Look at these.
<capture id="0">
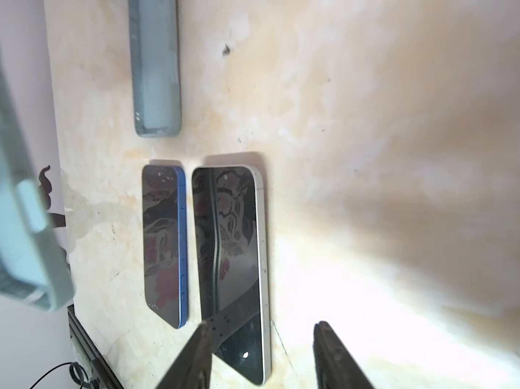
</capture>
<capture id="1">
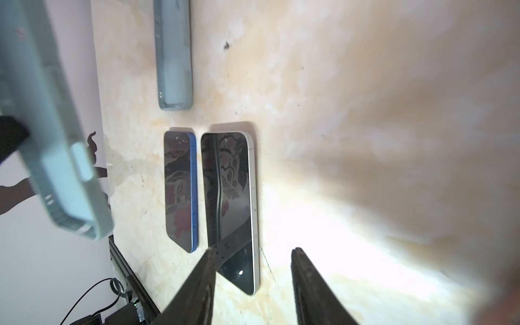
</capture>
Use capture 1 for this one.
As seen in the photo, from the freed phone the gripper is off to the right.
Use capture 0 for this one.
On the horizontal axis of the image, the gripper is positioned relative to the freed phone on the right.
